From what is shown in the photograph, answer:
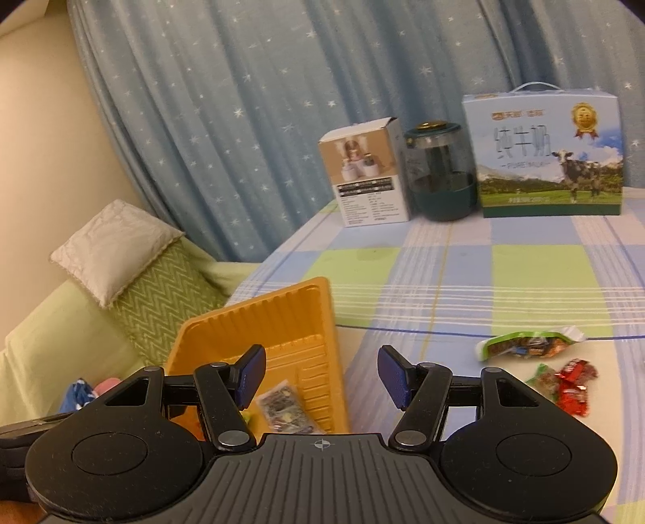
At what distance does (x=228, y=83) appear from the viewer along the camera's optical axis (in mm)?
735

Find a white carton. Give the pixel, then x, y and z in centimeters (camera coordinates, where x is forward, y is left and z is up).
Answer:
[367, 177], at (52.4, -8.3, 18.6)

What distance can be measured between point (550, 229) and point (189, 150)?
3.750 ft

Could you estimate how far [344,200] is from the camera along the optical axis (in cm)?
57.3

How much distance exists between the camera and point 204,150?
0.990m

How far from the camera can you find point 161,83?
84.3 cm

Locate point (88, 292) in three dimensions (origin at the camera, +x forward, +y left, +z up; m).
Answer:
(0.888, 0.881, -0.048)

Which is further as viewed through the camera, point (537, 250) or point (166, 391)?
point (537, 250)

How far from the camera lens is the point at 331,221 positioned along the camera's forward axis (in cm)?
66.4

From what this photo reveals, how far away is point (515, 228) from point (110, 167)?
5.300ft

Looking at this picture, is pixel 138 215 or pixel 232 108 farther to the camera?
pixel 138 215

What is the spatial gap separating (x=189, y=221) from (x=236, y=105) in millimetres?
650

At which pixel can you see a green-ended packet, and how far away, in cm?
(528, 347), 22.8 cm

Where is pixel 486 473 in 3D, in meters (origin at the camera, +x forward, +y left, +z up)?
(0.040, -0.030, -0.035)

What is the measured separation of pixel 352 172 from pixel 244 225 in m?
0.721

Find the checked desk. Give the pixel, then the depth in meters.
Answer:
(443, 282), 0.373 meters

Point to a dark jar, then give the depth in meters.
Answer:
[441,173], 0.449 meters

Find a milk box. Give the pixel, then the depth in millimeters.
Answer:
[548,153], 338 millimeters

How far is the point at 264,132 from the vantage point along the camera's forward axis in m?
0.820

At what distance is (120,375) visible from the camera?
0.988 metres

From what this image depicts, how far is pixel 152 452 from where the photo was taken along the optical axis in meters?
0.045

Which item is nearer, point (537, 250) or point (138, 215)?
point (537, 250)
